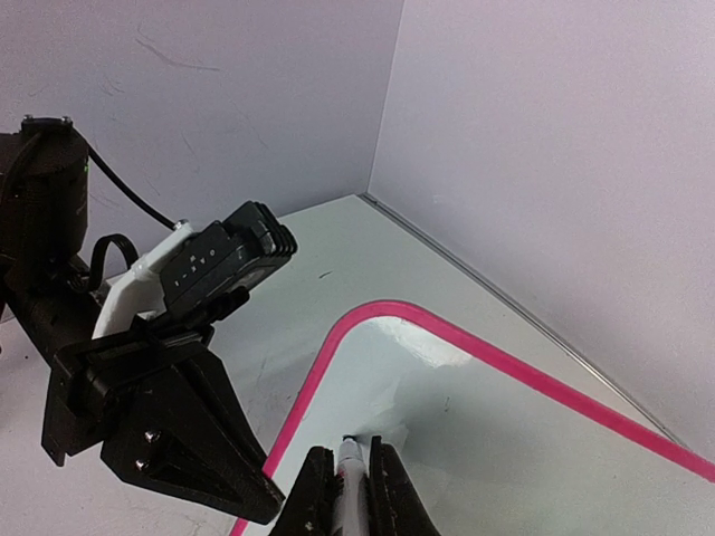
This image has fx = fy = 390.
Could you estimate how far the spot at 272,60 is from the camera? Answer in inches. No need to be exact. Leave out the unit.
18
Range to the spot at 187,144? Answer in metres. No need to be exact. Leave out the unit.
0.46
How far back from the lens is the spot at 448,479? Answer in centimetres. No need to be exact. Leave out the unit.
12
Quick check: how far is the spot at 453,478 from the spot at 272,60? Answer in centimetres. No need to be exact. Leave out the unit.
52
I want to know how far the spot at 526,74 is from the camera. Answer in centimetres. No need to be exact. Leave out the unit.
44
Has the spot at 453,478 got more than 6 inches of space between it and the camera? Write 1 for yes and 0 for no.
0
